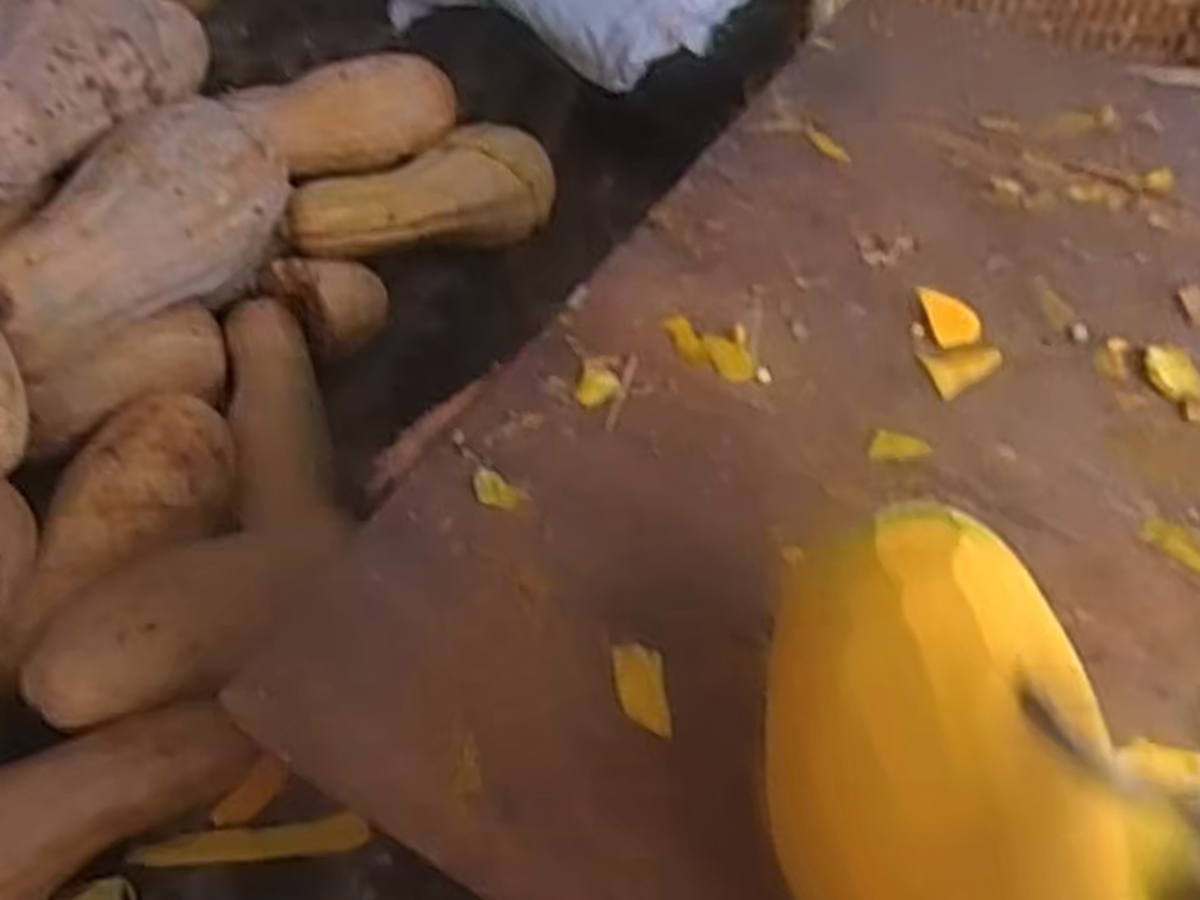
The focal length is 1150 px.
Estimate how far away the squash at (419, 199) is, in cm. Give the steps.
Endpoints: (289, 202), (556, 177)
True size ≈ 27.6 cm
Size in pixels = √((556 - 289)² + (202 - 177)²) = 268 px
Distance = focal length × true size / size in pixels = 1150 × 27.6 / 268 = 118.4 cm
